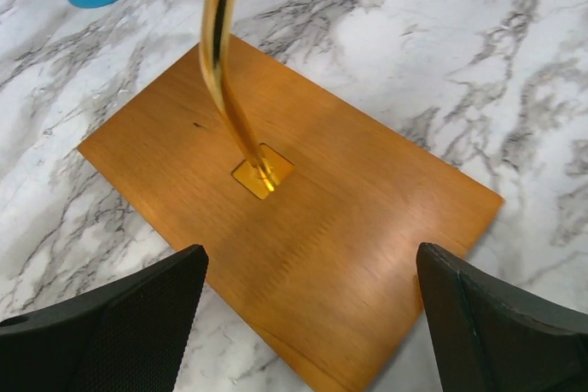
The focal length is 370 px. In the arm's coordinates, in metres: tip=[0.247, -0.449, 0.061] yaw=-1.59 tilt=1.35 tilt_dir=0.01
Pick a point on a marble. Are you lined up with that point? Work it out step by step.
Marble: pixel (532, 85)
Spot straight below the gripper: (319, 270)
Error right in the picture ≈ 0.126 m
Error up in the picture ≈ 0.111 m
Picture right, in the arm's axes = (cos(yaw), sin(yaw)) = (cos(-1.59), sin(-1.59)) = (-0.019, -1.000)
Picture up, in the arm's axes = (-sin(yaw), cos(yaw)) = (1.000, -0.019)
Move = error right × picture right + error up × picture up = 0.126 × (-0.019, -1.000) + 0.111 × (1.000, -0.019) = (0.109, -0.128) m
Target = tip + move = (0.247, -0.449) + (0.109, -0.128) = (0.356, -0.577) m
Length of the move = √(0.109² + (-0.128)²) = 0.168 m
Lined up (within 0.02 m)? 0.168 ≥ 0.02, so no
